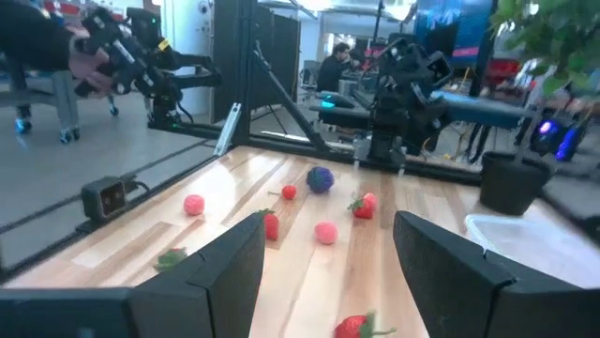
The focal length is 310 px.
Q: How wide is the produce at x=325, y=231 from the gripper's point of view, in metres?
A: 0.033 metres wide.
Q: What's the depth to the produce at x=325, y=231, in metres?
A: Estimated at 0.421 metres.
